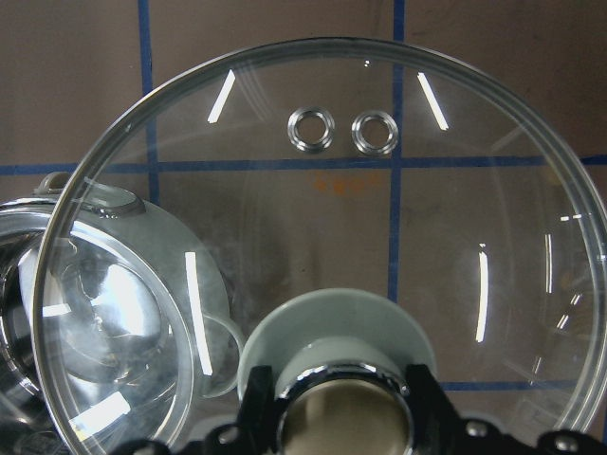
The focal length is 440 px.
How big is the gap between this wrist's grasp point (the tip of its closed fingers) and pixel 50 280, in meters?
0.121

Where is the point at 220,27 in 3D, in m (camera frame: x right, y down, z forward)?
(-0.084, -0.187, 0.414)

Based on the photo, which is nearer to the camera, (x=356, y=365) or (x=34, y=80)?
(x=356, y=365)

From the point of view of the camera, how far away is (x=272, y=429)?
0.413 feet

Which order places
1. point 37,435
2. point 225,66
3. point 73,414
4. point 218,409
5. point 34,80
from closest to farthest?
point 225,66 → point 73,414 → point 218,409 → point 37,435 → point 34,80

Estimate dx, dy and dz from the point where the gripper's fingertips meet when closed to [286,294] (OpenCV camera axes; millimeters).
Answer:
(-34, 12, 292)

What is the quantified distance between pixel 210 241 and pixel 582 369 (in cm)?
31.4

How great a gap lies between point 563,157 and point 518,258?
0.261 m

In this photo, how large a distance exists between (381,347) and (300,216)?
0.299m

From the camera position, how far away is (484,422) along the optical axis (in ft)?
0.366

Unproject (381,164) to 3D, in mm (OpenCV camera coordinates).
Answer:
(71, -59, 430)

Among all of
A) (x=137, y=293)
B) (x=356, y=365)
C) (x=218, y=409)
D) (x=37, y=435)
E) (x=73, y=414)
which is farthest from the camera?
(x=37, y=435)

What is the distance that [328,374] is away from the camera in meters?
0.128

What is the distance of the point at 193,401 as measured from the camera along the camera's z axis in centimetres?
35.3

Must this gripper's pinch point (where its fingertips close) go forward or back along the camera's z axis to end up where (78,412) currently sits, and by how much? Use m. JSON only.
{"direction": "forward", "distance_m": 0.029}

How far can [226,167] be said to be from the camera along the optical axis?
417mm

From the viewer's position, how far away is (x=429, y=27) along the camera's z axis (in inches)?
16.09

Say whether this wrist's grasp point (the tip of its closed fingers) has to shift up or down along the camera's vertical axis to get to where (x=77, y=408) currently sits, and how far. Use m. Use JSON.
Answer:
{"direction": "down", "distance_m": 0.021}

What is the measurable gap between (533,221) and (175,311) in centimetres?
32.2

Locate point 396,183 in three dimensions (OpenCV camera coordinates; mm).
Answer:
(87, -41, 433)

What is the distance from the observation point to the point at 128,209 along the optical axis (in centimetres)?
31.8

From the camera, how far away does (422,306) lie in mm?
453

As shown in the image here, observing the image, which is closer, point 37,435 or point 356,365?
point 356,365

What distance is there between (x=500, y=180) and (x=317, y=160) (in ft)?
0.589

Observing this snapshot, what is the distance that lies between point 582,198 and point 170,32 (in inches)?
15.04

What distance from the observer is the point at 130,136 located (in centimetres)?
16.8

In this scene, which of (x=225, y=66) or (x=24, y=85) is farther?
(x=24, y=85)
